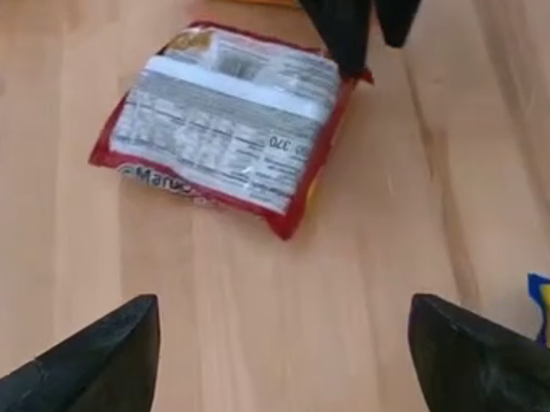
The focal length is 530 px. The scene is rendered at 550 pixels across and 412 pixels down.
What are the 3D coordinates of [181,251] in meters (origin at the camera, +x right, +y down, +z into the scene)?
(-0.055, 0.027, 0.308)

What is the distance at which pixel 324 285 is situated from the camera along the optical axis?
0.283 meters

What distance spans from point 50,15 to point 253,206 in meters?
0.249

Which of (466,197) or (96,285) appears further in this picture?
(96,285)

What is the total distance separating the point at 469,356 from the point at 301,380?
7.57 inches

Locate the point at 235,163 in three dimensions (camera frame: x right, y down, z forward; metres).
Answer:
(-0.022, -0.023, 0.285)

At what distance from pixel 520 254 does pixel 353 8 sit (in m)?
0.146

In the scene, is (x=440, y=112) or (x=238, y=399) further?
(x=440, y=112)

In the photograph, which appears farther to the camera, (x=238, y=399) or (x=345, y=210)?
(x=345, y=210)

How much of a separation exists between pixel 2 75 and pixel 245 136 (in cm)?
22.4

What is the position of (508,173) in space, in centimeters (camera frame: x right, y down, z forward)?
(12.3, -1.7, 28.3)

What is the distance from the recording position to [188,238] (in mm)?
310

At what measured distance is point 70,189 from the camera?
34.0cm

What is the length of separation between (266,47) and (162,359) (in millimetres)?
187

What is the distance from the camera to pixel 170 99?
305 mm

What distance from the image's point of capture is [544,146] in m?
0.285

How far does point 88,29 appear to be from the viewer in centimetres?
38.6

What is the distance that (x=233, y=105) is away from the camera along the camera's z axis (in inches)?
11.71

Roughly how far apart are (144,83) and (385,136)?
0.475 ft

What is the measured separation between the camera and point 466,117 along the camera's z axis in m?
0.300

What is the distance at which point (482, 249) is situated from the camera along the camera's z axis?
27.2 cm
